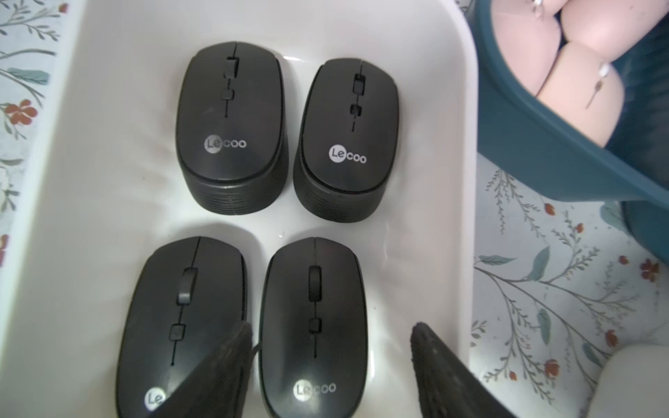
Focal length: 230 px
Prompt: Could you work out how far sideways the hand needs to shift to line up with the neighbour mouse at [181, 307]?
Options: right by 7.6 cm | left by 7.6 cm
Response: left by 7.6 cm

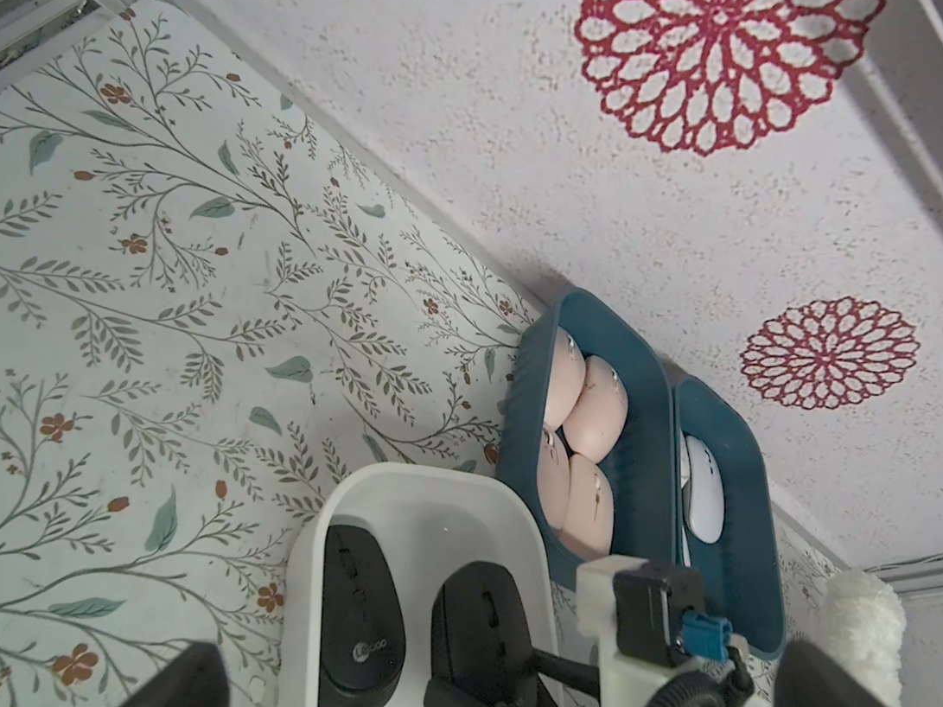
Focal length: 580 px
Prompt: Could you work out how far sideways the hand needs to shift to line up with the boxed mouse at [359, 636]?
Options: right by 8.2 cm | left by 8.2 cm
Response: left by 8.2 cm

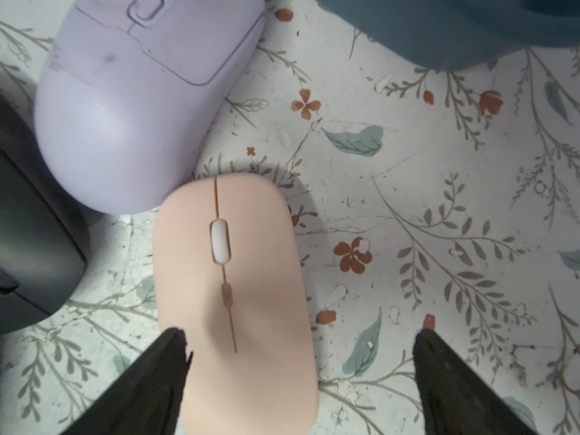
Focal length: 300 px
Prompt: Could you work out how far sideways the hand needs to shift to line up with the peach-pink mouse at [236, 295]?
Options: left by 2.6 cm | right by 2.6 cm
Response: left by 2.6 cm

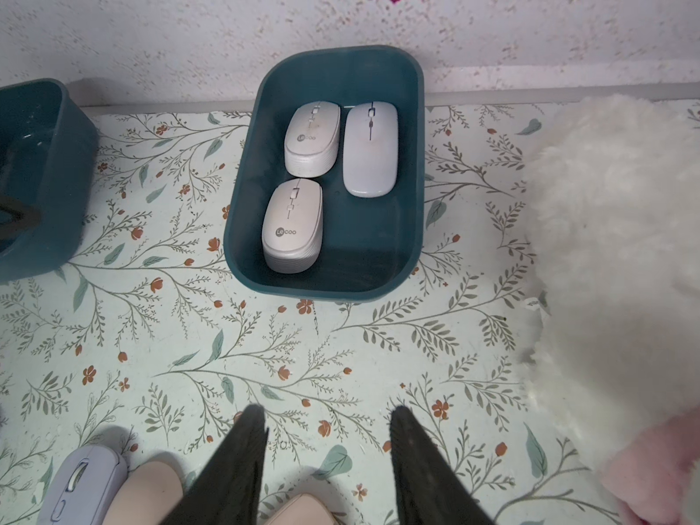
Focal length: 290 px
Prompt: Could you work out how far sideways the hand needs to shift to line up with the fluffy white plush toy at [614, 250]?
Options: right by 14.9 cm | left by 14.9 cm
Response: right by 14.9 cm

